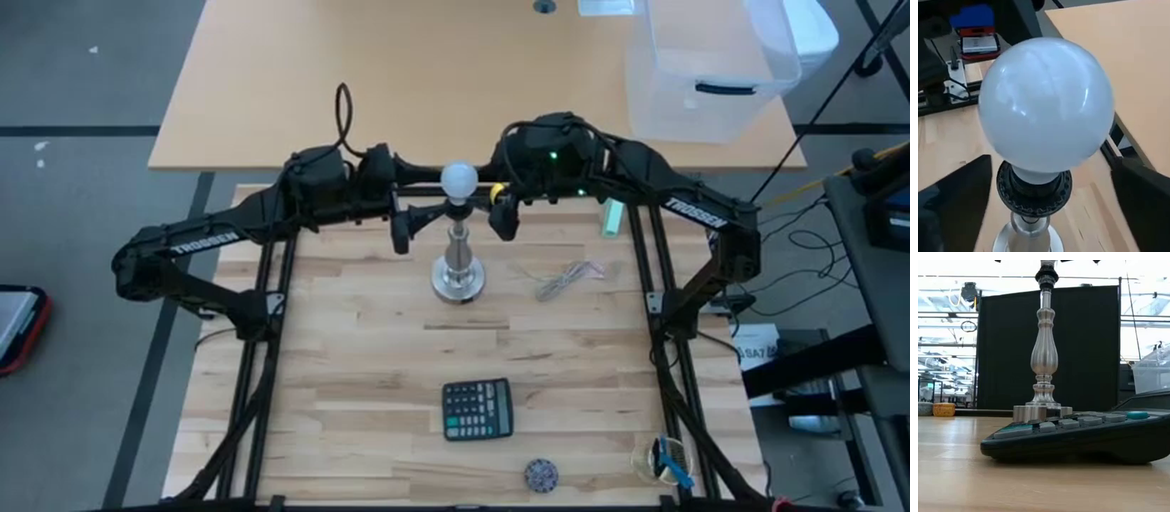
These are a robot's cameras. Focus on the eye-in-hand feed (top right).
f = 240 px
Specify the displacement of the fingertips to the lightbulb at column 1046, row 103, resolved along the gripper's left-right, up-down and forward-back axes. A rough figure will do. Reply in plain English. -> The hand-frame displacement from the fingertips to the lightbulb at column 1046, row 103 is 0 cm to the left, 3 cm up and 2 cm back.
